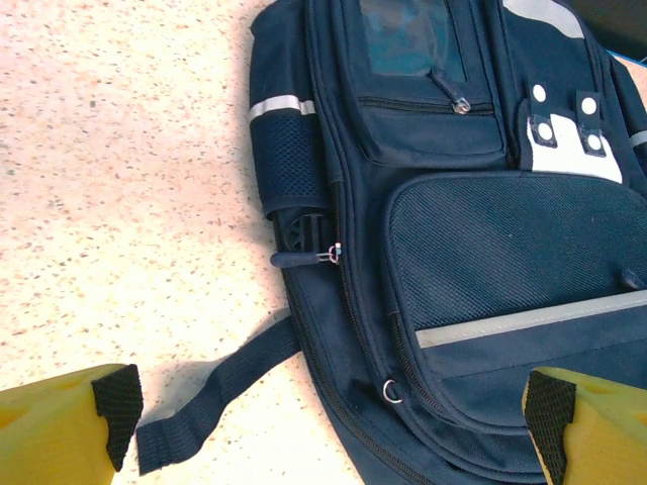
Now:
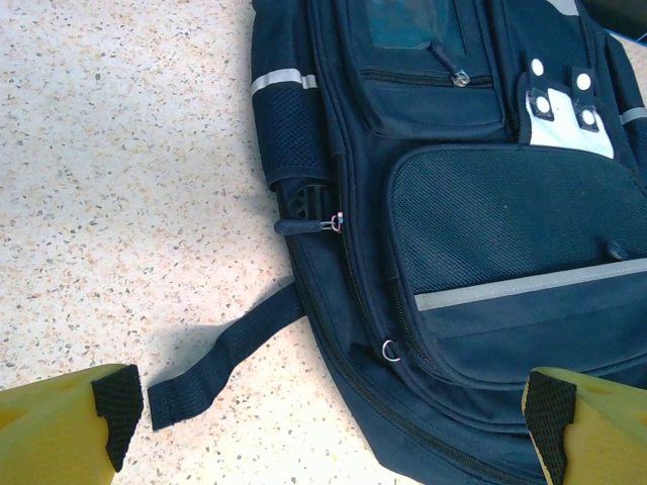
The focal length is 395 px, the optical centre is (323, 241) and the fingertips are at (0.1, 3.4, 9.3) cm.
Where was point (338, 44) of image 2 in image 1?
[336, 71]
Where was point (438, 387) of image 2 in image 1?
[444, 431]
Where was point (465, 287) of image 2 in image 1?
[470, 321]
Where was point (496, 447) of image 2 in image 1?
out of view
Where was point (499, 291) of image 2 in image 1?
[508, 325]
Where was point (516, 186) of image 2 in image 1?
[520, 214]
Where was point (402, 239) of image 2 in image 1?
[402, 272]
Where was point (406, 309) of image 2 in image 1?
[407, 346]
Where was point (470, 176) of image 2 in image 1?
[472, 204]
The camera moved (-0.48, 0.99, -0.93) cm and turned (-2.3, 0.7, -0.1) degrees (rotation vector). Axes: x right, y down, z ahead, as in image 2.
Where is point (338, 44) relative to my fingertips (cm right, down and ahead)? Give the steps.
Same point in image 1: (336, 71)
Lens distortion: small
Corrected for the turn = (336, 71) rotated by (2.3, -0.7, 0.1) degrees = (332, 52)
Disparity in y = 52 - 44 = 8 px, too small to triangulate
Depth: about 28.3 cm
Right of the camera = (x - centre x) * depth / focal length = (338 - 323) * 28.3 / 395 = 1.1 cm
Down from the camera = (y - centre y) * depth / focal length = (44 - 241) * 28.3 / 395 = -14.1 cm
From the fingertips = (right, down, depth) - fingertips = (1.1, -14.1, 28.3) - (0.1, 3.4, 9.3) = (1.0, -17.5, 19.0) cm
If I closed now, would that point be between the fingertips? no
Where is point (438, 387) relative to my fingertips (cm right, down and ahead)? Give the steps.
Same point in image 1: (444, 431)
Lens distortion: small
Corrected for the turn = (444, 431) rotated by (2.3, -0.7, 0.1) degrees = (436, 411)
Disparity in y = 411 - 387 = 24 px
Pixels from centre = 411 - 241 = 170 px
Depth = (focal length * move down - pixels from centre * move ahead) / disparity = (395 * 0.99 - 170 * (-0.93)) / 24 = (391.05 - (-158.1)) / 24 = 549.15 / 24 = 22.9 cm
Right of the camera = (x - centre x) * depth / focal length = (438 - 323) * 22.9 / 395 = 6.7 cm
Down from the camera = (y - centre y) * depth / focal length = (387 - 241) * 22.9 / 395 = 8.5 cm
From the fingertips = (right, down, depth) - fingertips = (6.7, 8.5, 22.9) - (0.1, 3.4, 9.3) = (6.6, 5.1, 13.6) cm
If I closed now, would that point be between the fingertips? no
